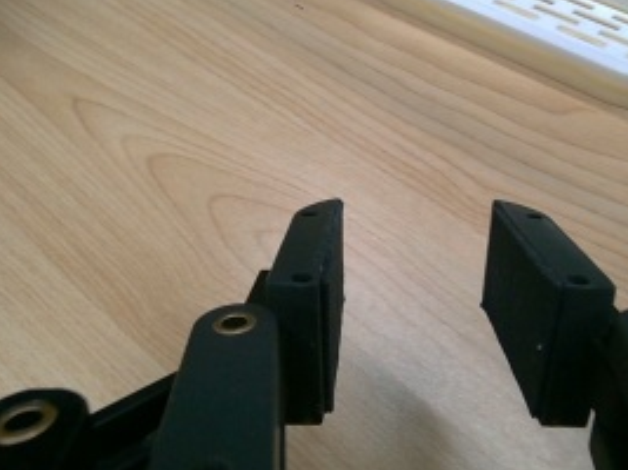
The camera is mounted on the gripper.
Q: Which has the lower depth value, pixel (619, 351) or pixel (12, 203)?
[1] pixel (619, 351) [2] pixel (12, 203)
A: 1
Q: Which has the lower depth value, pixel (337, 207) or pixel (546, 66)?
[1] pixel (337, 207) [2] pixel (546, 66)
A: 1
Q: Camera distance of pixel (241, 116)?
[1] 39.9 centimetres [2] 19.7 centimetres [3] 81.2 centimetres [4] 9.7 centimetres
A: 2
Q: From this vantage point, how far off is pixel (546, 95)?
[1] 44.0 centimetres [2] 4.2 centimetres [3] 9.2 centimetres [4] 20.1 centimetres
A: 4
Q: Could you estimate how far pixel (69, 121) is from the camera?
[1] 13.2 centimetres [2] 19.7 centimetres
A: 2
Q: In three-dimensional space, how far apart are pixel (69, 121) and pixel (12, 203)?
[1] 12.4 centimetres [2] 4.0 centimetres [3] 7.0 centimetres [4] 21.7 centimetres
A: 2
